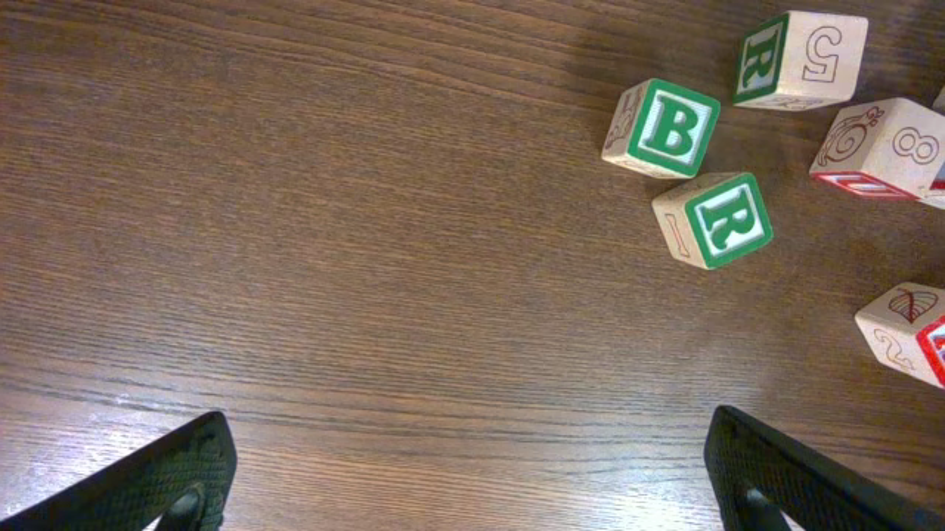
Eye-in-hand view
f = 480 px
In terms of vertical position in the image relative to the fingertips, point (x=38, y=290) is further up.
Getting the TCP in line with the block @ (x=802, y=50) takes 0.122 m to the right and 0.067 m up.
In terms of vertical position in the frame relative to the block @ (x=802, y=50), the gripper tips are further down.
